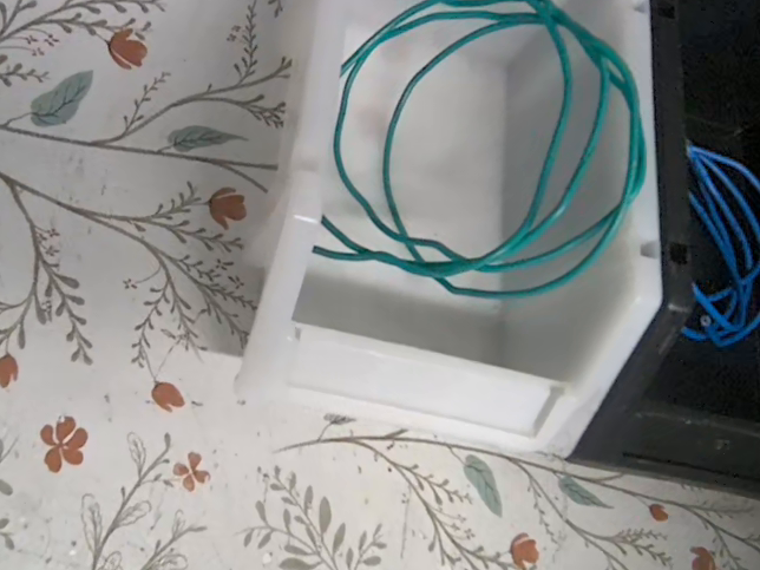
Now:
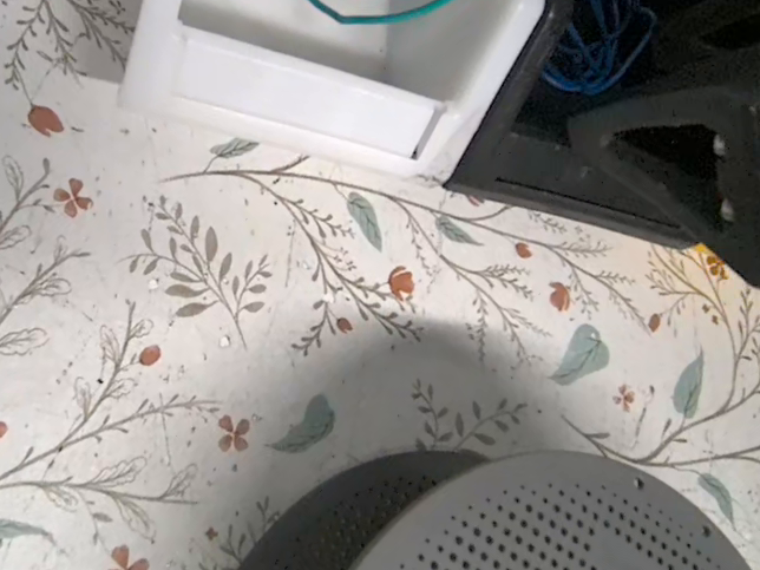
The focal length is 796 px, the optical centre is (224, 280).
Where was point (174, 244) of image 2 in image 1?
[287, 516]
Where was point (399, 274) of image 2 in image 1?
[521, 542]
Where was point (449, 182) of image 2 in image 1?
[570, 457]
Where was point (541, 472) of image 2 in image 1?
out of view
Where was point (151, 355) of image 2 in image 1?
out of view
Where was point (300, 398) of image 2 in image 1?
out of view
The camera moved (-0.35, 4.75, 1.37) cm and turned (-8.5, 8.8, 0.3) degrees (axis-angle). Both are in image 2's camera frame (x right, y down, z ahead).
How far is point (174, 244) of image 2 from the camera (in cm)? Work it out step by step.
Same point in image 1: (287, 516)
Lens distortion: small, but non-square pixels can throw off triangulation
Depth by eye ≈ 27.8 cm
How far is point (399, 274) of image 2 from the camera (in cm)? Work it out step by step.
Same point in image 1: (521, 542)
Lens distortion: small, but non-square pixels can throw off triangulation
Depth by eye ≈ 30.8 cm
